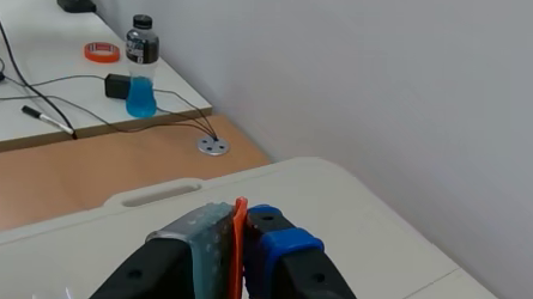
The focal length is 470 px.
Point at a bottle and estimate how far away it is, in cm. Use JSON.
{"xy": [141, 47], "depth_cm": 97.1}
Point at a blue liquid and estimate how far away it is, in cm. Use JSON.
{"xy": [139, 104], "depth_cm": 106.9}
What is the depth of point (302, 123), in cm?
94.8
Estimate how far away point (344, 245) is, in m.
0.586
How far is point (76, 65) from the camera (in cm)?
118.9
